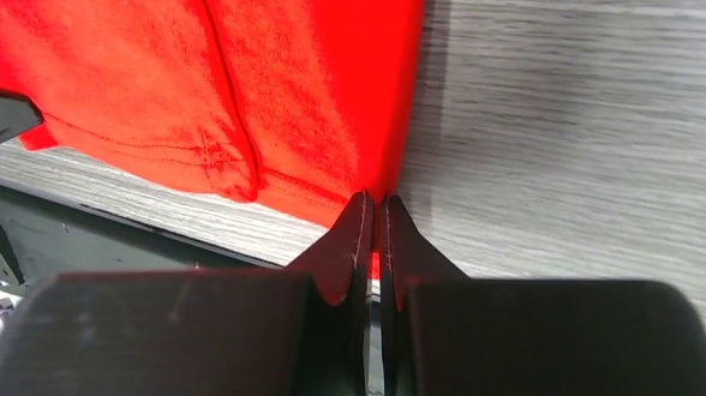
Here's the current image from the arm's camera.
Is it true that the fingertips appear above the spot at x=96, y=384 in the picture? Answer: yes
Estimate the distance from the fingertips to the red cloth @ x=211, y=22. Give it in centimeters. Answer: approx 8.0 cm
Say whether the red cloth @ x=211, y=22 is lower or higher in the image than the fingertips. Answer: higher
